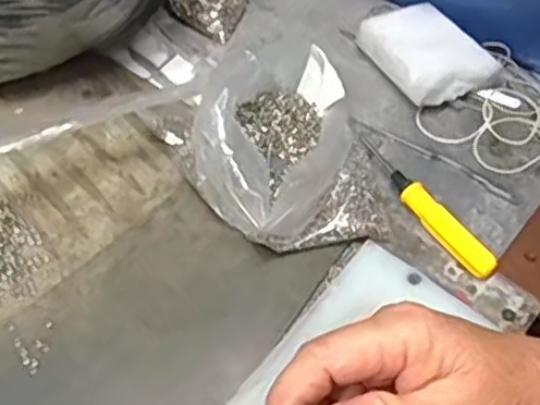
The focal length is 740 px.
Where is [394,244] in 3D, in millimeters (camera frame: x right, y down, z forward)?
(73, 24, 426)

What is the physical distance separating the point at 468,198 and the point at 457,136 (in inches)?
1.95

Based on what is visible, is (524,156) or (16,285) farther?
(524,156)

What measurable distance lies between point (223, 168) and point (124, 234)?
76 millimetres

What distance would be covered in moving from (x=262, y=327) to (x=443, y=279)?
0.107 m

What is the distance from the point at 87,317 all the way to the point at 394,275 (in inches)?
6.67

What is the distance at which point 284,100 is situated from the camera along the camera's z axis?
1.568ft

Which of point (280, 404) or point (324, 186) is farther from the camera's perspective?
point (324, 186)

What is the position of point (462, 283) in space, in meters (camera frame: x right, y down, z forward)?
(0.108, 0.046, 0.413)

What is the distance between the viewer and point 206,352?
0.387 metres

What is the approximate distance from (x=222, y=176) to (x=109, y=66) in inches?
6.03

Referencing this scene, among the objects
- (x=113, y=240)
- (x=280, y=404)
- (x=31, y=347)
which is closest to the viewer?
(x=280, y=404)

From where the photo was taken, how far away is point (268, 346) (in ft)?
1.275

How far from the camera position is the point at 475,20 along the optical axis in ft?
1.666

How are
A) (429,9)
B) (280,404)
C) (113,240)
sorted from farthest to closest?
1. (429,9)
2. (113,240)
3. (280,404)

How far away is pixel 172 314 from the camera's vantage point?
0.400 metres

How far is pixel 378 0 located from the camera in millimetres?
549

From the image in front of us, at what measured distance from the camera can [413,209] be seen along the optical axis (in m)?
0.436

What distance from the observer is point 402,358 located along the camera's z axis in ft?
0.859

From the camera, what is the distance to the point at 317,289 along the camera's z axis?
16.11 inches

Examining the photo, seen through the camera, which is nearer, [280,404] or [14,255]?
[280,404]

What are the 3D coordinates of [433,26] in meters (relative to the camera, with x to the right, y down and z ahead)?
(0.113, -0.122, 0.506)

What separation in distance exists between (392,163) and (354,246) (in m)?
0.066
